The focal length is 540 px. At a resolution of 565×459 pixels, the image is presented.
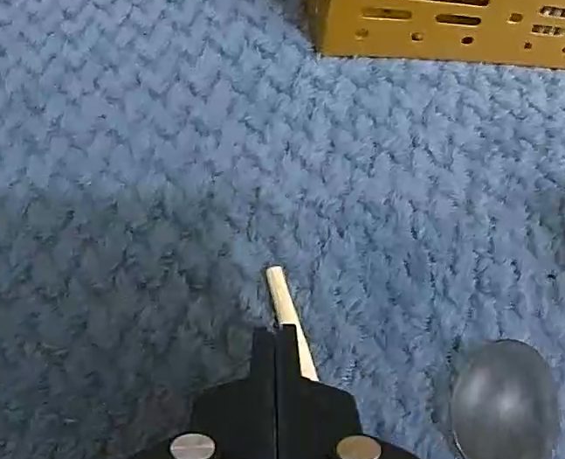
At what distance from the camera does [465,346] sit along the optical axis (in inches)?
5.98

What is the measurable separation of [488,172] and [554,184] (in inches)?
1.11

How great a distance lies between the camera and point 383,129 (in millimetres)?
189

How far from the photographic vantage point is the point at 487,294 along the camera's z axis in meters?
0.161

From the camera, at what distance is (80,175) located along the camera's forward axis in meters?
0.168

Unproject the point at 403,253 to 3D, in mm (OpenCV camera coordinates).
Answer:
(37, 8, 165)

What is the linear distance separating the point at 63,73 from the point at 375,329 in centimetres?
14.6

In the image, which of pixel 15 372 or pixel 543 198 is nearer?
pixel 15 372

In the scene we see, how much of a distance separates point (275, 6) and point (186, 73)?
2.15 inches

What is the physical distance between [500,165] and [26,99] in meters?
0.177

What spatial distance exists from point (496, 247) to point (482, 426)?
0.195 feet

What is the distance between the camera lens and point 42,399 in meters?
0.134

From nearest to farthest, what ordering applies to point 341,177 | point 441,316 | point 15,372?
point 15,372
point 441,316
point 341,177

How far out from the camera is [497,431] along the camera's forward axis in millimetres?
139

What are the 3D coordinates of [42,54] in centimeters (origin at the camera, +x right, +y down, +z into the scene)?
(-9.6, -6.9, 19.3)

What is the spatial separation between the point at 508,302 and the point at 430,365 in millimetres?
36

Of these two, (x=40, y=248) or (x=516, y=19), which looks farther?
(x=516, y=19)

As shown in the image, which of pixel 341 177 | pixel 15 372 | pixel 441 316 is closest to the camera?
pixel 15 372

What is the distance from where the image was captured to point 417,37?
0.201 metres

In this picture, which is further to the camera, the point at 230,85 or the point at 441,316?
the point at 230,85

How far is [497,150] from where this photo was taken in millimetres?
189

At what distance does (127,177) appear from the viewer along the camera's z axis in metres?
0.170

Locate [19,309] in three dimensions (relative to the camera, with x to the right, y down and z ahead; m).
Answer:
(-0.077, 0.024, 0.145)
